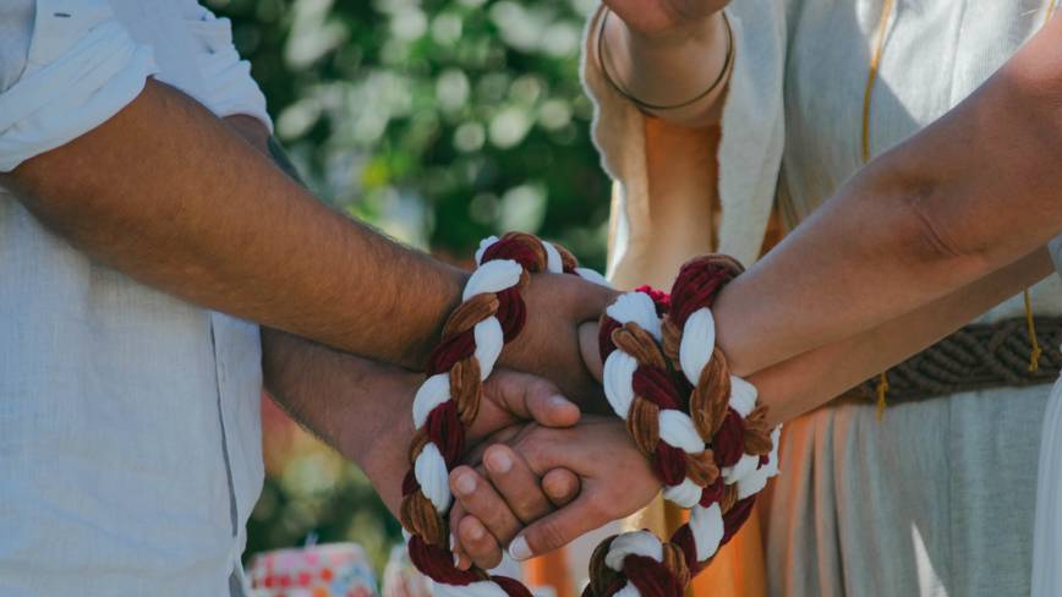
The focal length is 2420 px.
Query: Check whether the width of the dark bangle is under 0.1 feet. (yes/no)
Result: No.
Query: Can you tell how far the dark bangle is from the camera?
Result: 5.1 feet.
